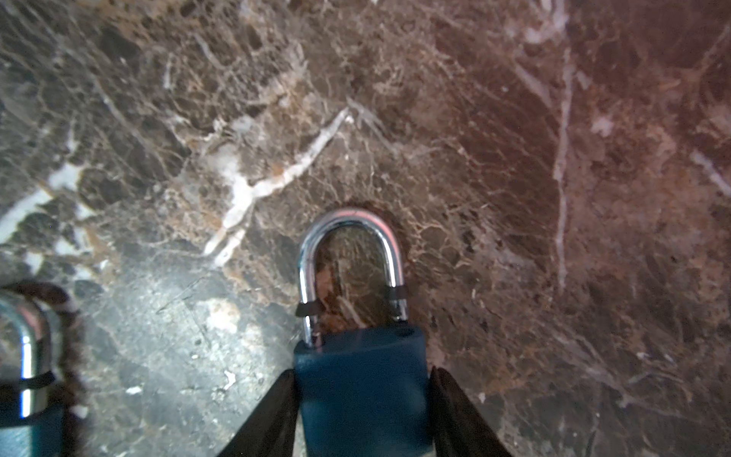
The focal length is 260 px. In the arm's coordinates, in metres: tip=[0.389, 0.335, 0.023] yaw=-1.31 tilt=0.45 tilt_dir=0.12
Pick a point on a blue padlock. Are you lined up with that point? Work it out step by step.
Blue padlock: pixel (362, 391)
Going straight down, the gripper lands at: (359, 383)
Gap right in the picture ≈ 0.001 m
Gap up in the picture ≈ 0.004 m
Picture right, in the arm's axes = (cos(yaw), sin(yaw)) = (cos(-1.31), sin(-1.31)) = (0.258, -0.966)
Picture up, in the arm's axes = (-sin(yaw), cos(yaw)) = (0.966, 0.258)
Move = gap right × picture right + gap up × picture up = 0.001 × (0.258, -0.966) + 0.004 × (0.966, 0.258) = (0.004, 0.000) m
Goal = tip + move = (0.389, 0.335) + (0.004, 0.000) = (0.393, 0.335) m
Distance to move = √(0.004² + 0.000²) = 0.004 m
Lined up (within 0.02 m)? 0.004 < 0.02, so yes
